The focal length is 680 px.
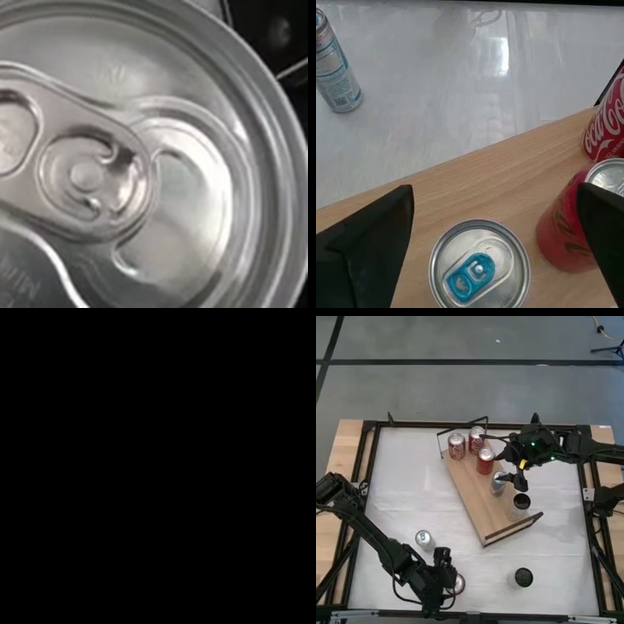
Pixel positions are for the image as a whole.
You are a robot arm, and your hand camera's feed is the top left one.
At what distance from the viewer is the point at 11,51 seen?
8.6 centimetres

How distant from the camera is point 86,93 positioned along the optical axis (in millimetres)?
87

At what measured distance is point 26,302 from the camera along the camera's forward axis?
7.9cm

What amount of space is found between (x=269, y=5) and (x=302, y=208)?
0.127m

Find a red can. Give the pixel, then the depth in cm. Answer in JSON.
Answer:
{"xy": [80, 195], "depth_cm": 8.3}

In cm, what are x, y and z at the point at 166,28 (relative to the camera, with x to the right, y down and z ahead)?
(0.1, -1.6, 9.2)

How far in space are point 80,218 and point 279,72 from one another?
0.132 metres

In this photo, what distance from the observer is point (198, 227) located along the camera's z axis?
0.087 m

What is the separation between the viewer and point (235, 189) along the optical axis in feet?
0.293

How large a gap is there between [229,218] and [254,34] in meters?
0.133

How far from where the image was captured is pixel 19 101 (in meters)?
0.084

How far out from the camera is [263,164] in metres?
0.091

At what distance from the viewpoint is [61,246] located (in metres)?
0.081

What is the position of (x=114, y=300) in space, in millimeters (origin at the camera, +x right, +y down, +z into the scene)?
(-5, 17, 82)
